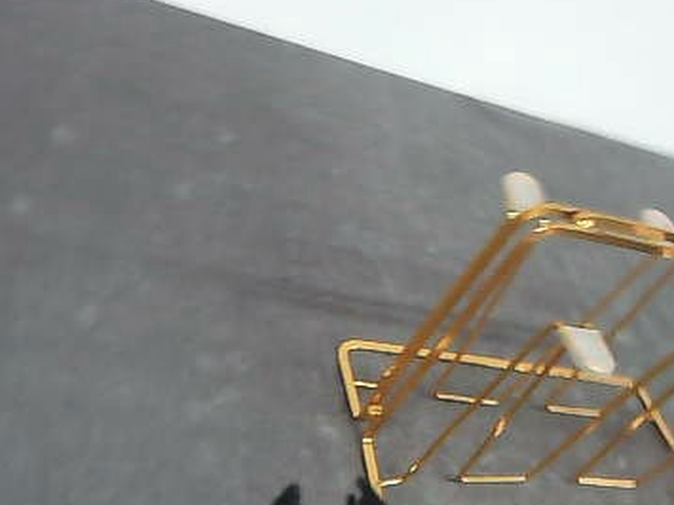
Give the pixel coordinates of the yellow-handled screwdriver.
I don't see a yellow-handled screwdriver.
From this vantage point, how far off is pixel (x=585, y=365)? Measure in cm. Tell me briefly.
35.5 cm.
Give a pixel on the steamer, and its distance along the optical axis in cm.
I can't spot any steamer.
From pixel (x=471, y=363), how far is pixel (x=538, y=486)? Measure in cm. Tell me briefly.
approx 8.9 cm
